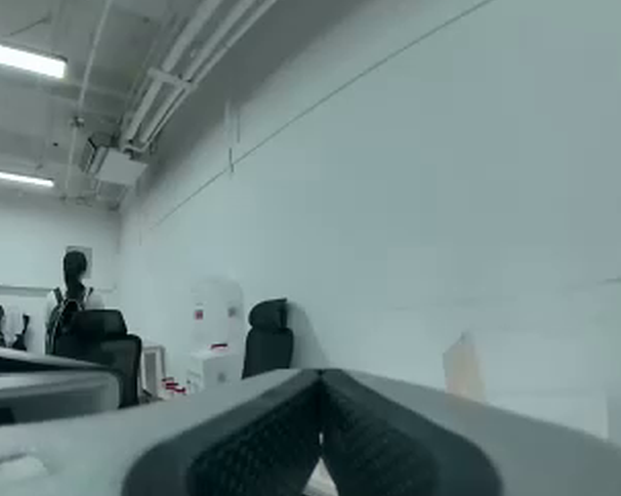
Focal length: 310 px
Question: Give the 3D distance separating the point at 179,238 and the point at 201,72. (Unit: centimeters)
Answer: I get 161.0 cm.

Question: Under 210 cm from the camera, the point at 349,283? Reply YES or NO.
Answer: YES.

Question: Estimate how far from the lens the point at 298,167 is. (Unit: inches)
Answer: Looks like 65.5 in.

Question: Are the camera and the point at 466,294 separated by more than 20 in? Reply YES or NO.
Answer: YES.

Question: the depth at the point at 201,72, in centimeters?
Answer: The depth is 199.3 cm.

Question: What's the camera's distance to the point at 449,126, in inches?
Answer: Its depth is about 40.5 in.

